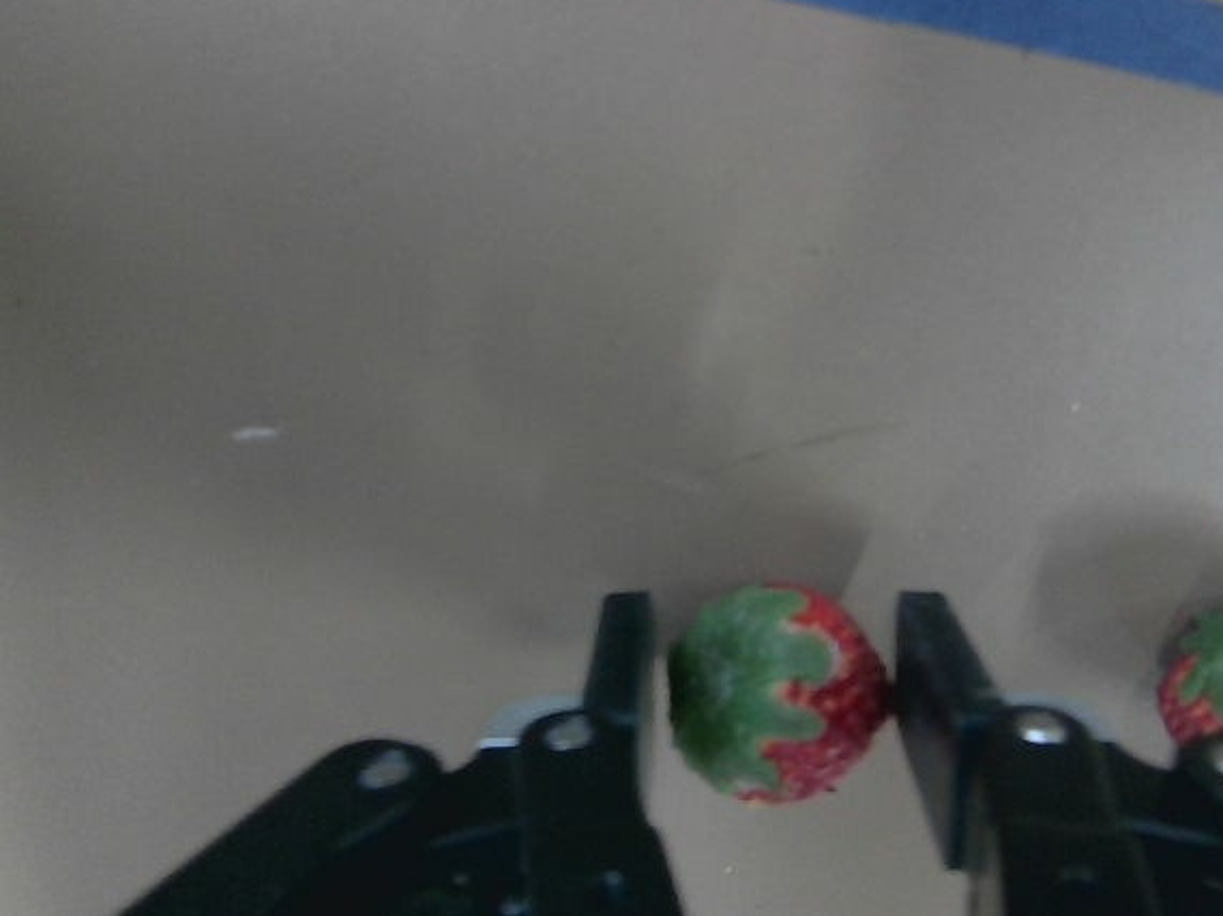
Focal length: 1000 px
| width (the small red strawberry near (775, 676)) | 3 cm. |
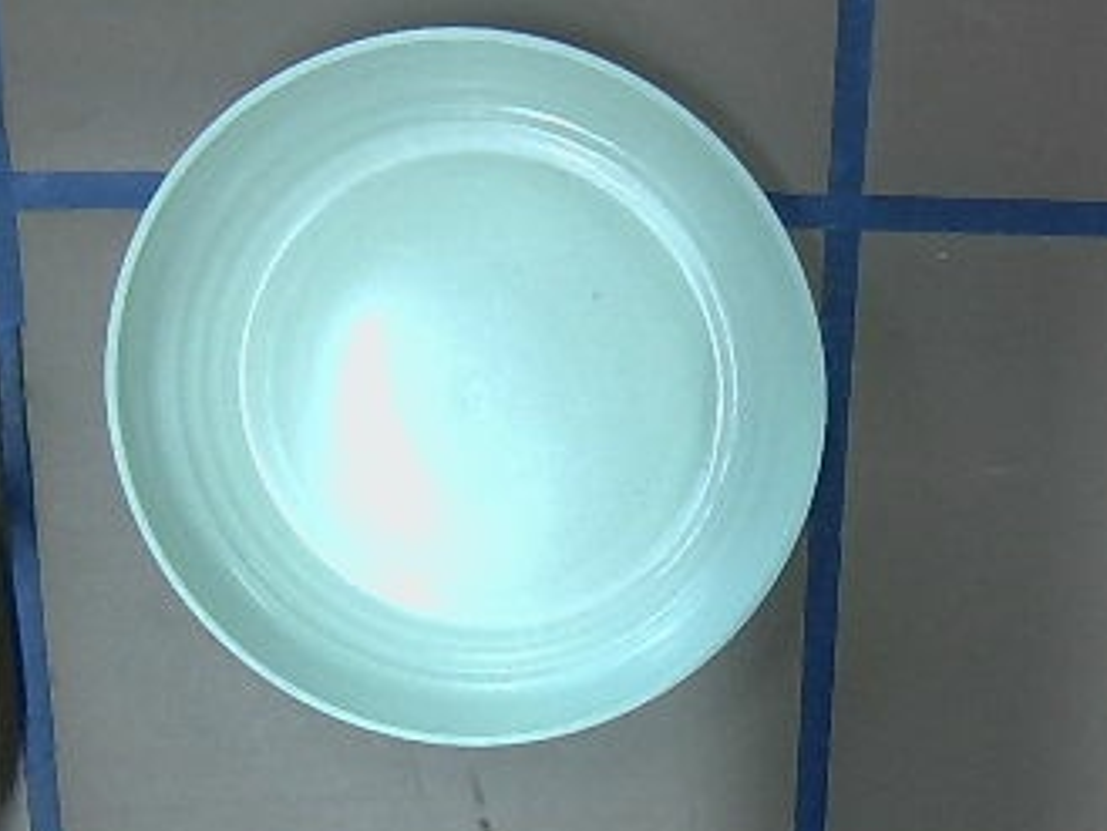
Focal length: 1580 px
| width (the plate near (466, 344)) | 20 cm. |
